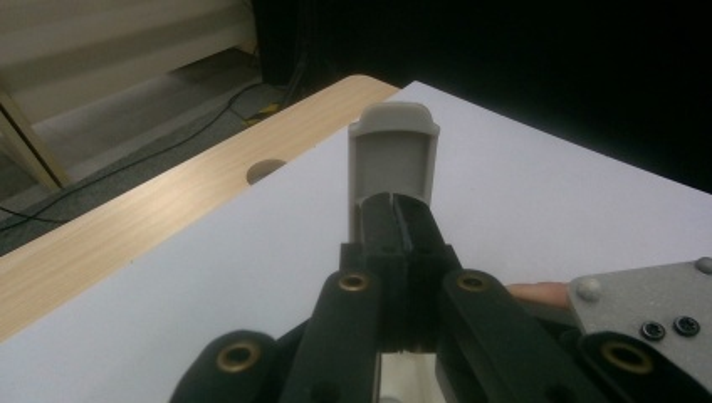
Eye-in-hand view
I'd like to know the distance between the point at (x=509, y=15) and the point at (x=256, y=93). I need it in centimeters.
about 131.9 cm
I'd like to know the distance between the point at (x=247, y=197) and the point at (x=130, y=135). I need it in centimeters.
about 140.6 cm
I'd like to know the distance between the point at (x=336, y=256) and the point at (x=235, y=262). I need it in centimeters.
about 7.9 cm
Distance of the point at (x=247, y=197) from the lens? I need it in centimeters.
about 33.3 cm
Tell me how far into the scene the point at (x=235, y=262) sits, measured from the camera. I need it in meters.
about 0.284 m
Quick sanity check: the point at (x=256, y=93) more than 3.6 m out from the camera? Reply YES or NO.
NO
